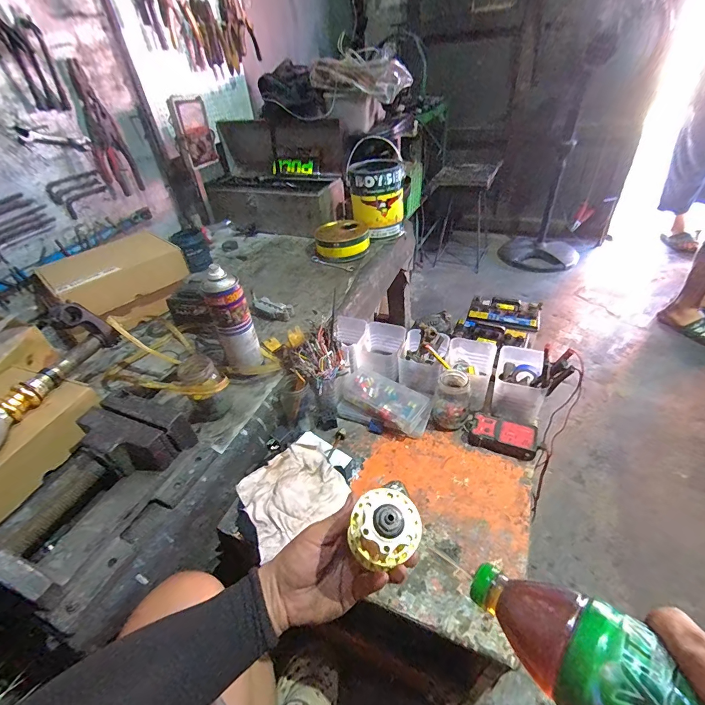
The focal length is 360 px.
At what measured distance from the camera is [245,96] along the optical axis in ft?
4.64

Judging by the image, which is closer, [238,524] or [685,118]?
[238,524]

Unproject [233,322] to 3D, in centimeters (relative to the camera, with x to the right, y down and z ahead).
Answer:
(-20.5, -5.1, 62.2)

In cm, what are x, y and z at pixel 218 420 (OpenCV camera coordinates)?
(-23.5, 11.8, 63.4)

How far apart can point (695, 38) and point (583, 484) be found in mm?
2035

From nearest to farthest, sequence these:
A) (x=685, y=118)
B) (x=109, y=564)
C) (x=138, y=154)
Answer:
(x=109, y=564) < (x=138, y=154) < (x=685, y=118)

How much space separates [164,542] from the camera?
0.49 meters

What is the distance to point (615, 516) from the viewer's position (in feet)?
3.19

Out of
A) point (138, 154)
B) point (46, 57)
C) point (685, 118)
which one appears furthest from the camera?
point (685, 118)

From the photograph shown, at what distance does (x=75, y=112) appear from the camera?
2.879 ft

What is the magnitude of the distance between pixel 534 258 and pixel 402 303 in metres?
1.18

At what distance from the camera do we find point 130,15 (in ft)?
3.12

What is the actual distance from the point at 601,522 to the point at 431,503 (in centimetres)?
70.3

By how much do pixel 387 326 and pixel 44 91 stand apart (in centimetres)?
94.2

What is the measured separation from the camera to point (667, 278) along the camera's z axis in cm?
186.8

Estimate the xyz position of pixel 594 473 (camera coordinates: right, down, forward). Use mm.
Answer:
(723, 360, 1083)

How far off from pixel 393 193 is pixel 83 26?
0.85m

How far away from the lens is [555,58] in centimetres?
167.9

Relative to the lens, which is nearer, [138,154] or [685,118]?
[138,154]

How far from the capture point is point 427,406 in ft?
2.15

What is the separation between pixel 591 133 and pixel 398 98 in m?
1.15

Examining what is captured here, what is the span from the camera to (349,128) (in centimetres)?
118.0

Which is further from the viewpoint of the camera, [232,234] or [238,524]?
[232,234]
